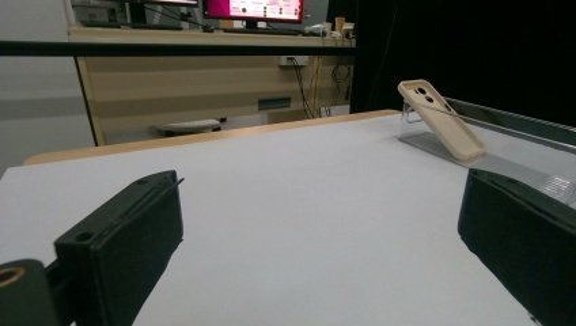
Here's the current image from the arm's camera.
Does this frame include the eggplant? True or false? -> false
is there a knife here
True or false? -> false
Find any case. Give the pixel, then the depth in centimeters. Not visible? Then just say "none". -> column 440, row 121, 48 centimeters
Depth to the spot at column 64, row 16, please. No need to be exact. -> about 108 centimeters
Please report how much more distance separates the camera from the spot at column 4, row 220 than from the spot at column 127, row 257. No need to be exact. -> about 21 centimeters
